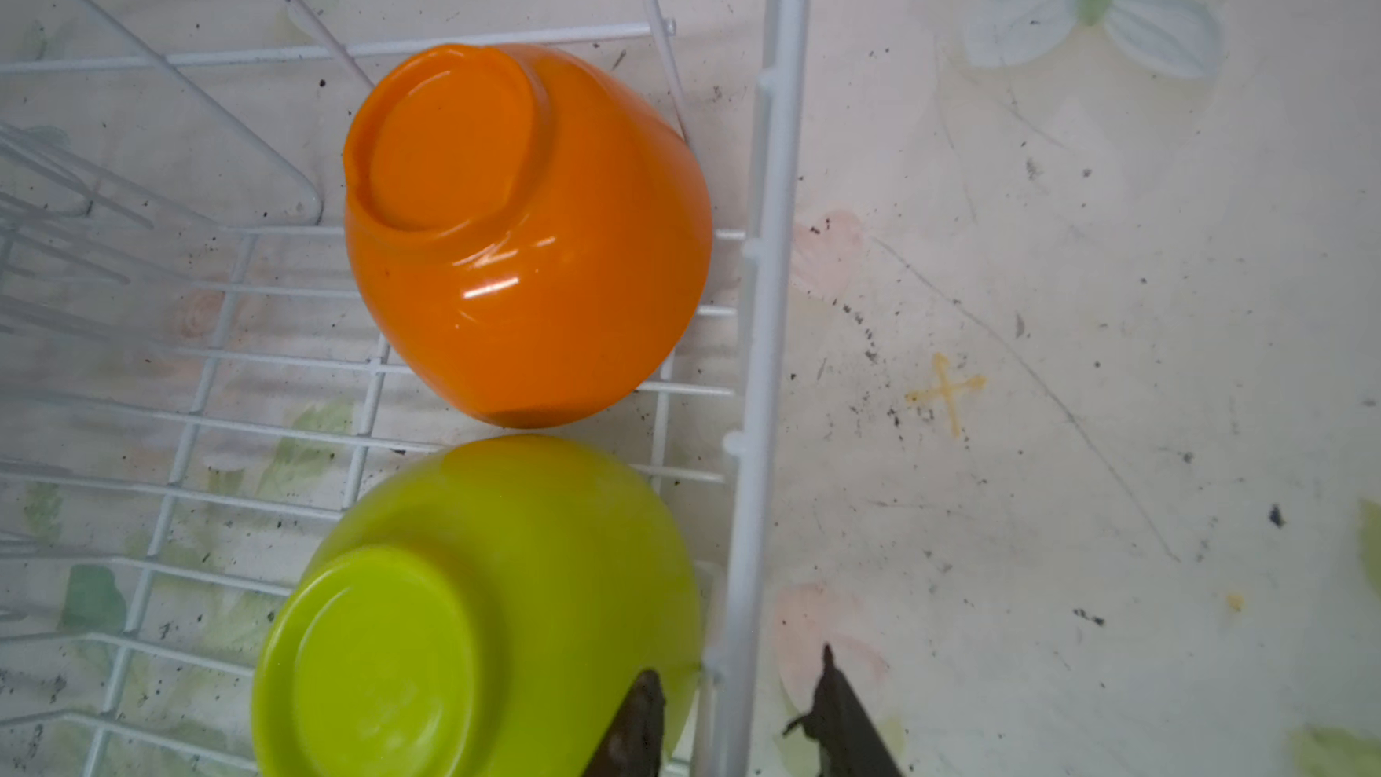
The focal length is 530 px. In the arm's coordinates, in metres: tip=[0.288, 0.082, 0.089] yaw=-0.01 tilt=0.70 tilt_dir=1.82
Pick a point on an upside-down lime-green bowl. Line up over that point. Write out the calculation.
Upside-down lime-green bowl: pixel (456, 632)
Going straight down, the gripper lands at: (730, 700)
Gap right in the image ≈ -0.055 m
Gap up in the image ≈ 0.009 m
Image right, in the arm's axes = (cos(yaw), sin(yaw)) = (cos(-0.01), sin(-0.01)) = (1.000, -0.010)
Image up, in the arm's axes = (-sin(yaw), cos(yaw)) = (0.010, 1.000)
Move = gap right × image right + gap up × image up = -0.055 × (1.000, -0.010) + 0.009 × (0.010, 1.000) = (-0.055, 0.010) m
Goal = tip + move = (0.288, 0.082) + (-0.055, 0.010) = (0.233, 0.092) m
Length of the move = √((-0.055)² + 0.010²) = 0.056 m
Lined up before moving (within 0.02 m)? 0.056 ≥ 0.02, so no
